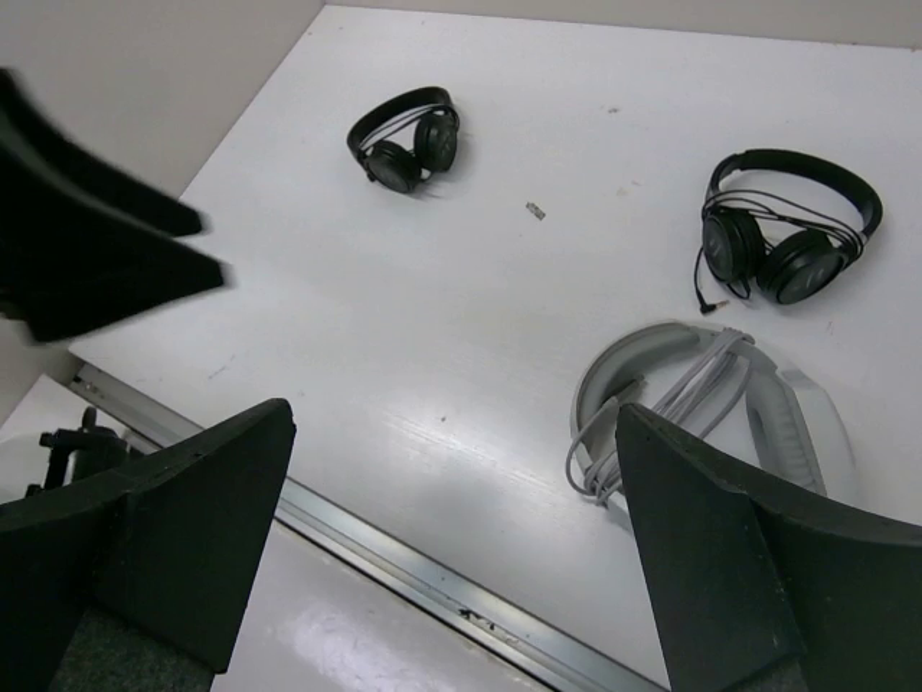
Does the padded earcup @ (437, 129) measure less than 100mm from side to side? Yes.
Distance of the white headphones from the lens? 396mm.
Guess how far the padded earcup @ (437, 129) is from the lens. 669mm.
